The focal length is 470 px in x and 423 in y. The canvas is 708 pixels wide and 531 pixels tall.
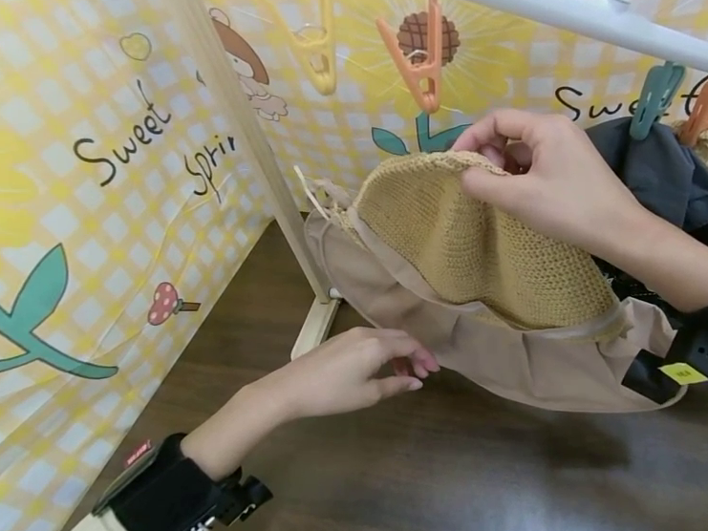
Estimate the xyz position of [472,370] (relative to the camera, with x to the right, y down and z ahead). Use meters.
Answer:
(0.110, 0.109, 0.424)

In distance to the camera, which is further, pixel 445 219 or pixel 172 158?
pixel 172 158

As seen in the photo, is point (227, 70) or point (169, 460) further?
point (227, 70)

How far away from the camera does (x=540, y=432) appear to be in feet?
1.45

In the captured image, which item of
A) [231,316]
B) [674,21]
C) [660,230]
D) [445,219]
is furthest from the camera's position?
[231,316]

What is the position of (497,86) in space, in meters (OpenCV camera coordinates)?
(0.144, -0.201, 0.445)

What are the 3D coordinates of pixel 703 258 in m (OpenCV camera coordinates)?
(0.161, -0.003, 0.191)

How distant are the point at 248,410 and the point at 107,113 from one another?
1.120 feet

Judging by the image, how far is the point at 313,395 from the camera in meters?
0.34

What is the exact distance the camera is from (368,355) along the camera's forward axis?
0.35 m

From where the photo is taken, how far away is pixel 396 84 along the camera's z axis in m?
0.47

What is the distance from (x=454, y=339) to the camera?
42.1cm

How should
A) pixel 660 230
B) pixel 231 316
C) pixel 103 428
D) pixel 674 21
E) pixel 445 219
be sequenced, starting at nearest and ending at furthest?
pixel 660 230
pixel 445 219
pixel 674 21
pixel 103 428
pixel 231 316

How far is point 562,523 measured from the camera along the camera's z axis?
38.0cm

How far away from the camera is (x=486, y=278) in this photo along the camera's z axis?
345 millimetres

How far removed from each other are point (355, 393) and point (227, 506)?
0.376 feet

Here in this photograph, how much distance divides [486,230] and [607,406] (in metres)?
0.20

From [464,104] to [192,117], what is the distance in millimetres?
335

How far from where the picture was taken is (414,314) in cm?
42.6

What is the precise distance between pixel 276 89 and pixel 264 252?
284mm

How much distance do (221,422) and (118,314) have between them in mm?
218

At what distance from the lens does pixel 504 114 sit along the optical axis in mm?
241

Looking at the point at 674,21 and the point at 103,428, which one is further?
the point at 103,428
